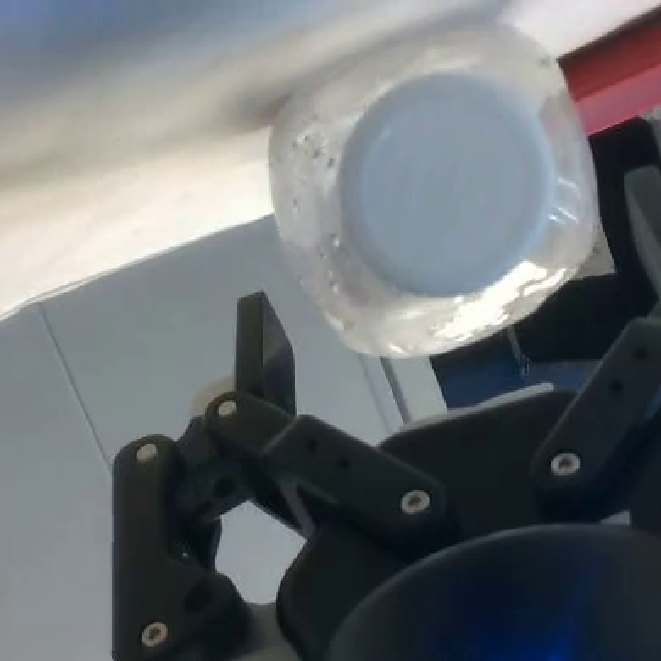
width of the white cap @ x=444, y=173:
3.0cm
